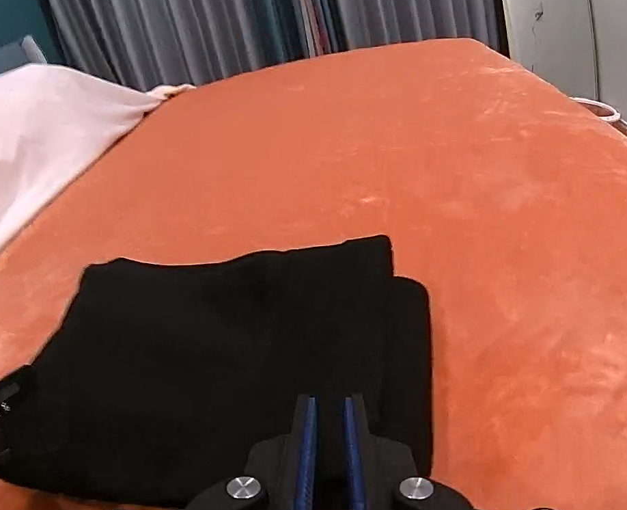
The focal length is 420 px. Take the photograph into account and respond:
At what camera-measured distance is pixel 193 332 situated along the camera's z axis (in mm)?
270

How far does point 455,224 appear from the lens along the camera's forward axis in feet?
1.236

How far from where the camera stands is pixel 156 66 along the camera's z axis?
79.29 inches

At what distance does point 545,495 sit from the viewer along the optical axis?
159 mm

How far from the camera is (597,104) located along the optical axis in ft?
5.241

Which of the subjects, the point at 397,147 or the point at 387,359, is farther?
the point at 397,147

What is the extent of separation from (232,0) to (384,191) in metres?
1.837

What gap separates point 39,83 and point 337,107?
890mm

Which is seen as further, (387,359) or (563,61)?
(563,61)

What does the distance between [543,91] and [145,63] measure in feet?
6.644

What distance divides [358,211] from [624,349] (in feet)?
0.956

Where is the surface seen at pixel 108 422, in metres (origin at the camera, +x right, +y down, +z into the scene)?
(-0.133, 0.104, 0.232)

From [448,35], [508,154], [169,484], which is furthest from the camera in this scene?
[448,35]

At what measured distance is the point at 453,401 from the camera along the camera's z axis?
0.222 meters

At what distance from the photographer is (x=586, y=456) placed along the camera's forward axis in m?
0.167

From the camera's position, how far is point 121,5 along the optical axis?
1.808 metres

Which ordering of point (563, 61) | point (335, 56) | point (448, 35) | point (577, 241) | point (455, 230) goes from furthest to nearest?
1. point (563, 61)
2. point (448, 35)
3. point (335, 56)
4. point (455, 230)
5. point (577, 241)

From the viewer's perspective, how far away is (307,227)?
1.426ft

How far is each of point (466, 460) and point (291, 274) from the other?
155 mm

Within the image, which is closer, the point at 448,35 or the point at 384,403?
the point at 384,403

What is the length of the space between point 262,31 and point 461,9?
95.7cm

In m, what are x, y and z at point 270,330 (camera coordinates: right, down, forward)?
(-0.026, 0.045, 0.252)

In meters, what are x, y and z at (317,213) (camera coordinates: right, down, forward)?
(0.004, -0.045, 0.457)
